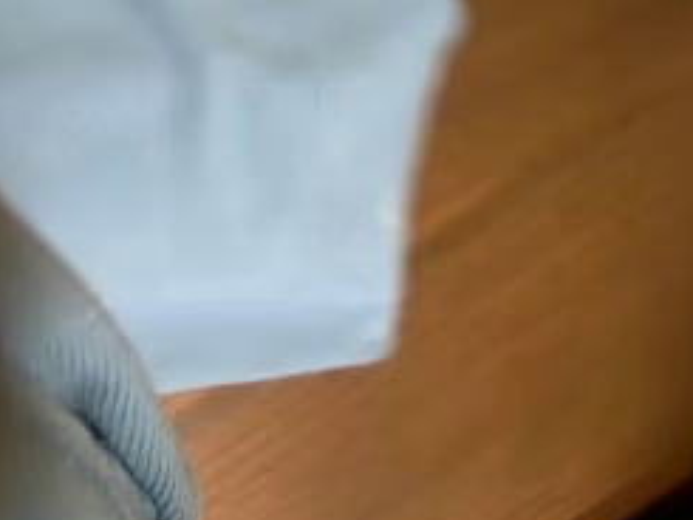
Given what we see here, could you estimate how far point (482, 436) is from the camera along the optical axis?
15.66 inches

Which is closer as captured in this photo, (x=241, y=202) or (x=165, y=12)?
(x=165, y=12)

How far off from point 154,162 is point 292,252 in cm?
5.7

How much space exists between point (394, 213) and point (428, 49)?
0.174ft

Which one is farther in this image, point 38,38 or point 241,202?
point 241,202

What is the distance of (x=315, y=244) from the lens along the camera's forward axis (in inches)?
11.43

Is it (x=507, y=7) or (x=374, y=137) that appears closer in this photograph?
(x=374, y=137)

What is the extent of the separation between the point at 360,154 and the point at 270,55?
4.5 centimetres

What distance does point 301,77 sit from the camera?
0.262m

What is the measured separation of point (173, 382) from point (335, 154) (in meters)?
0.086

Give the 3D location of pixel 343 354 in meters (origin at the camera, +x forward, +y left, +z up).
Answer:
(0.320, 0.002, -0.032)

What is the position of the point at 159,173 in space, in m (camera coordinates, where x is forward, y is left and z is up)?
(0.251, 0.052, 0.024)

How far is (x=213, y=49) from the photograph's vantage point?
0.247 m

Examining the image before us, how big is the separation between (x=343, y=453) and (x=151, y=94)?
0.565 ft

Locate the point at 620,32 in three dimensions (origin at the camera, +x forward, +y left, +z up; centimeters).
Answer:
(36.8, -9.8, 8.4)

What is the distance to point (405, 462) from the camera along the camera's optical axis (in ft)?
1.239

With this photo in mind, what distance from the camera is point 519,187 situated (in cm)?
36.4

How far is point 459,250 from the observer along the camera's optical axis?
1.172 ft

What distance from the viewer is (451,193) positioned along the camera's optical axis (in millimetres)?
346

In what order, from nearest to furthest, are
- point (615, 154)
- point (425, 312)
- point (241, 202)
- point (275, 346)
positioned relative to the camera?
1. point (241, 202)
2. point (275, 346)
3. point (425, 312)
4. point (615, 154)

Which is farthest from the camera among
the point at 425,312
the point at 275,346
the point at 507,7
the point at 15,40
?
the point at 425,312

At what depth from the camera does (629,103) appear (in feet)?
1.256

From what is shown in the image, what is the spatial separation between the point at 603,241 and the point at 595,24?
0.292 feet
